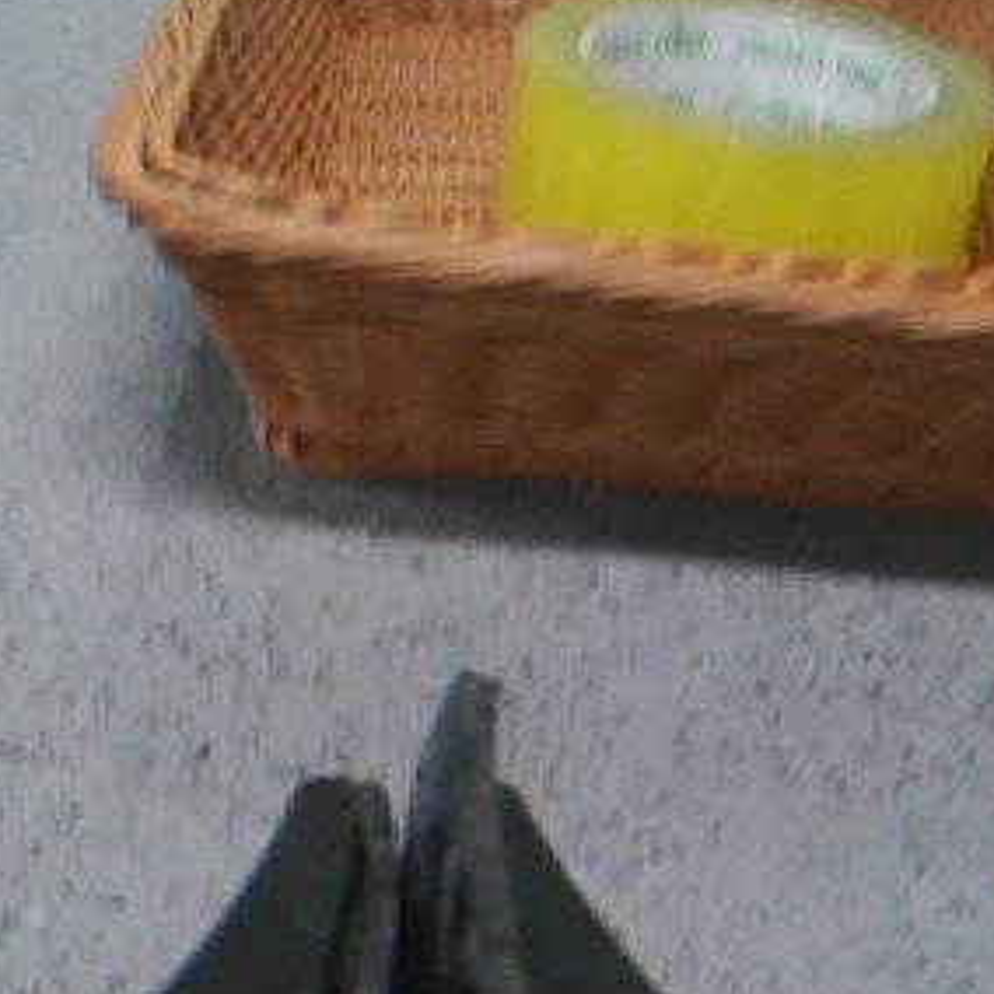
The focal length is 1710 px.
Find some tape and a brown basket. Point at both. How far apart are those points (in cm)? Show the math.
Tape: at (680, 117), depth ≈ 35.7 cm
Brown basket: at (299, 134), depth ≈ 44.8 cm
Difference across the image ≈ 8.7 cm
Depth difference = 44.8 − 35.7 = 9.1 cm
Distance = √(difference across the image² + depth difference²) = √(8.7² + 9.1²) = 12.6 cm
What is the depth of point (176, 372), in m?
0.378
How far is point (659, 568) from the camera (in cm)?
32.9
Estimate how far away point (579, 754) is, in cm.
28.0
